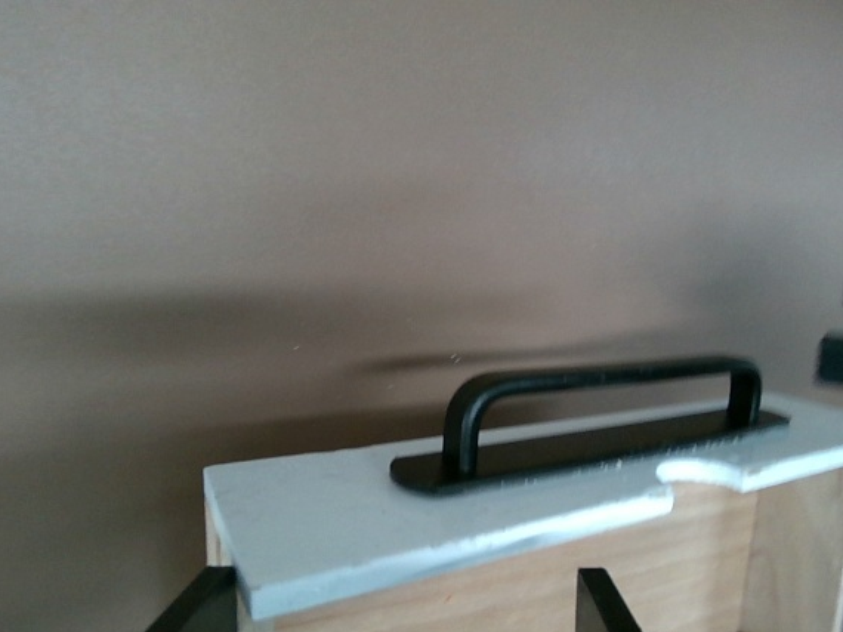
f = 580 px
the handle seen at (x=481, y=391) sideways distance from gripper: right: 2.3 centimetres
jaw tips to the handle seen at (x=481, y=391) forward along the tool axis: 4.9 centimetres
